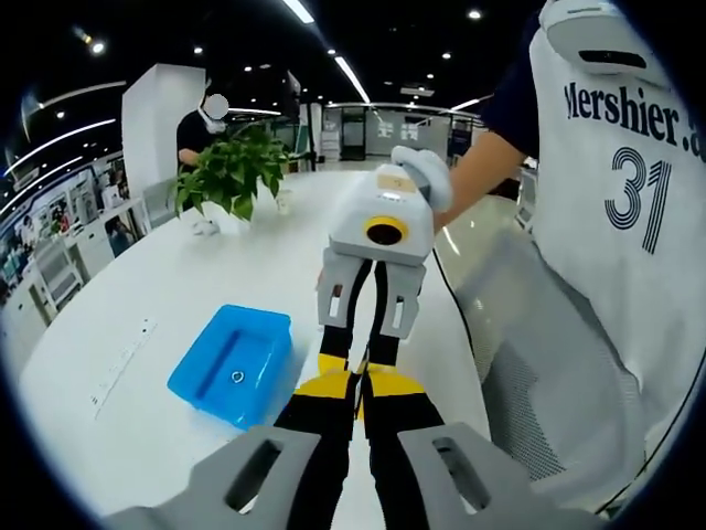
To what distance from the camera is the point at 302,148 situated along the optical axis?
166.8cm

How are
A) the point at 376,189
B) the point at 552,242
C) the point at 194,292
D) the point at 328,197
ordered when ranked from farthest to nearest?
the point at 328,197 → the point at 194,292 → the point at 552,242 → the point at 376,189

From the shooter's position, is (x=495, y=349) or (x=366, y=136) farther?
(x=366, y=136)

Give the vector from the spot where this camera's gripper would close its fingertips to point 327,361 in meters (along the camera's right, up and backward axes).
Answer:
(-0.024, -0.009, -0.039)

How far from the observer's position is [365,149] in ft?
19.25

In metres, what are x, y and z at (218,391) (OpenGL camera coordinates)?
(-0.185, -0.168, -0.241)

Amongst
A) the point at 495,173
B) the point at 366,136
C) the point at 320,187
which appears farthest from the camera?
the point at 366,136

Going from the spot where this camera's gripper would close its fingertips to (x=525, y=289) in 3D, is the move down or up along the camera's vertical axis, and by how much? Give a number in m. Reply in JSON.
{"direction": "up", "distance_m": 0.023}

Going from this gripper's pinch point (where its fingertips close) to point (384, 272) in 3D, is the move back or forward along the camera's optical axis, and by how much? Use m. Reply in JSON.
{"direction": "forward", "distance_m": 0.069}

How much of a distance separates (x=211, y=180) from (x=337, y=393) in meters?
0.65

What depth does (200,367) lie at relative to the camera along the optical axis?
249mm

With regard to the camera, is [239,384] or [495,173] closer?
[239,384]

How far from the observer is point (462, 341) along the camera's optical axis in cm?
32.7

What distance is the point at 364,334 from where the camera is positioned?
351 millimetres

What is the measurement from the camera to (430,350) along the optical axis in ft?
1.04

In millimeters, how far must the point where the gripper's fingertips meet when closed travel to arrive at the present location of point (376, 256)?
90

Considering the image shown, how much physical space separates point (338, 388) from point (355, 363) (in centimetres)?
22.1

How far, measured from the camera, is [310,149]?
5.627 feet

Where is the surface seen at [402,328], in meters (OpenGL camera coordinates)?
(0.034, -0.046, -0.166)

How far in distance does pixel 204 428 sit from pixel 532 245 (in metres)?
0.53

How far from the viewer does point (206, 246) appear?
24.10 inches

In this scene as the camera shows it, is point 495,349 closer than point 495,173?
No

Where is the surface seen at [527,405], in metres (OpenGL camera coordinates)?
(0.227, -0.184, -0.204)

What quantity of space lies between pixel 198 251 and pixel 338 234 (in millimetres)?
634

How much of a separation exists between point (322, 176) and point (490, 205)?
11.581ft

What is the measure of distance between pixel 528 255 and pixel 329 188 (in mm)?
1069

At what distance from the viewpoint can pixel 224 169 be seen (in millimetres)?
503
